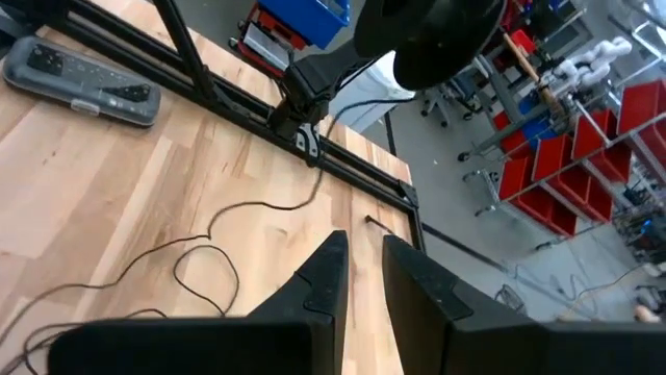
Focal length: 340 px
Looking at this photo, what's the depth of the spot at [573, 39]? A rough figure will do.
Approx. 402 cm
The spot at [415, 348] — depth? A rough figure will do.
Approx. 7 cm
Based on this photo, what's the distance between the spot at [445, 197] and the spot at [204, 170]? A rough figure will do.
Approx. 261 cm
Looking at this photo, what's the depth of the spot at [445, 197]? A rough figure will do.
Approx. 284 cm
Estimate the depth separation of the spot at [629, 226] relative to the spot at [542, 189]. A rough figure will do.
Approx. 181 cm
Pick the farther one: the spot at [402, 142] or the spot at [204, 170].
The spot at [402, 142]
